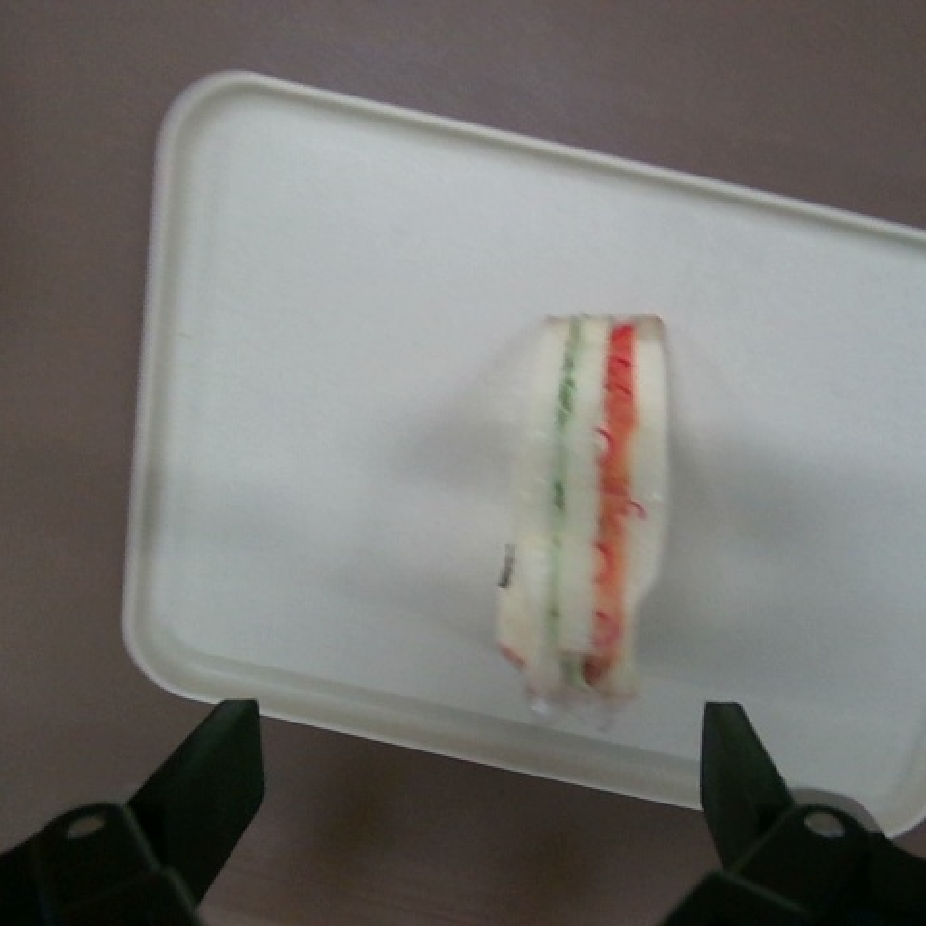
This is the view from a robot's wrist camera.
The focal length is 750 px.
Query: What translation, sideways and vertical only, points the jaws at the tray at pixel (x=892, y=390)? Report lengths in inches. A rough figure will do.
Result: 6 to the right, then 2 up
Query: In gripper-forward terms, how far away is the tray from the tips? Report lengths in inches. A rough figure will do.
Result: 6
